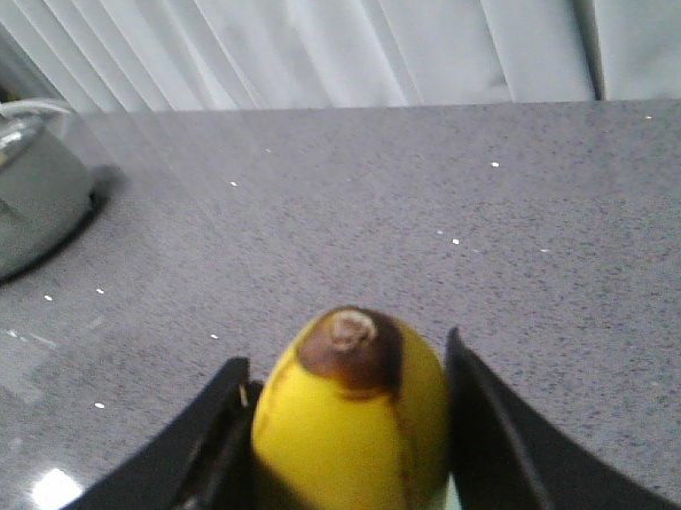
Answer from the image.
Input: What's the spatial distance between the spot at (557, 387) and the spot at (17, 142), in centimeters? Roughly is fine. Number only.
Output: 77
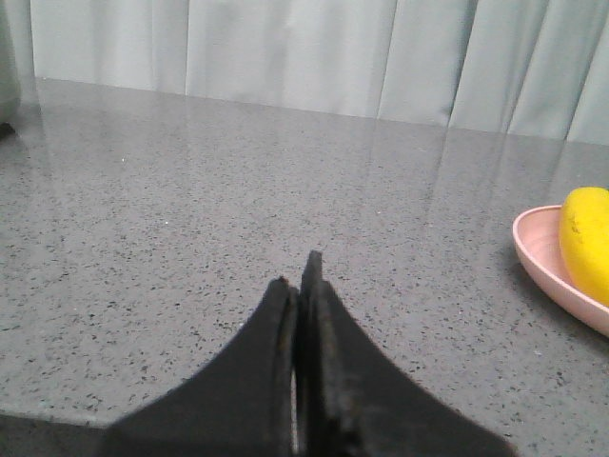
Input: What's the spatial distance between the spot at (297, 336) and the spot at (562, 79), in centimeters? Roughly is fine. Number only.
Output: 78
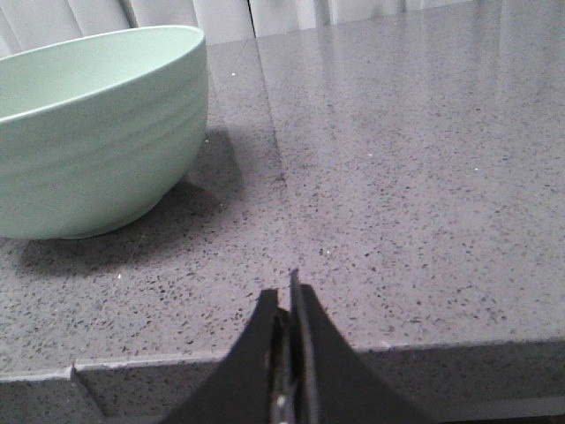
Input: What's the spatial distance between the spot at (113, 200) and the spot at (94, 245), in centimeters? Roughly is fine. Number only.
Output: 5
